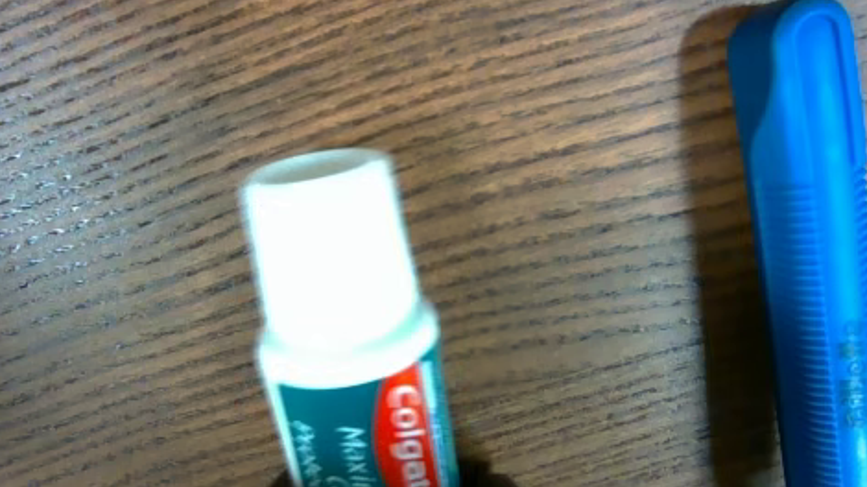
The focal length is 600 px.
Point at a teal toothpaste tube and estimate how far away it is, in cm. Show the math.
Location: (347, 353)
Endpoints: (269, 399), (439, 374)
Size in the image = sqrt((439 - 269)**2 + (399 - 374)**2) = 172 px
Actual size ~ 2.3 cm
Distance = focal length * actual size / size in the image = 600 * 2.3 / 172 = 8.0 cm
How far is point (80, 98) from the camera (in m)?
0.07
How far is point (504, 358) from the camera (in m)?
0.09
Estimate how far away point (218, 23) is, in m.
0.07
